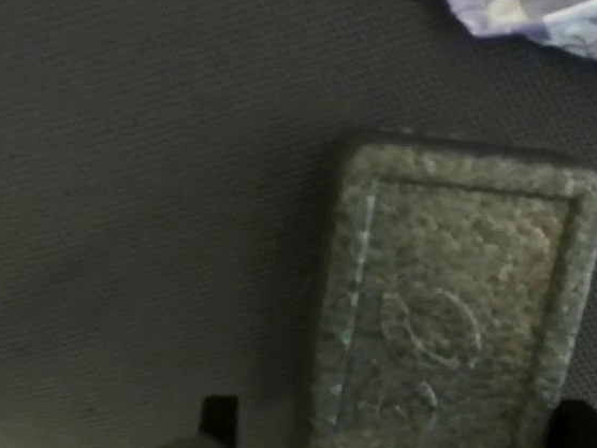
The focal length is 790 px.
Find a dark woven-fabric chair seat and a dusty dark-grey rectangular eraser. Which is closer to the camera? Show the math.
Dark woven-fabric chair seat: at (64, 207), depth ~ 18.2 cm
Dusty dark-grey rectangular eraser: at (446, 346), depth ~ 16.1 cm
Comparison: 16.1 < 18.2
Closer to the camera: dusty dark-grey rectangular eraser
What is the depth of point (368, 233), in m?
0.16
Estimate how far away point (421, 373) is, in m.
0.16
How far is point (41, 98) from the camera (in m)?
0.17
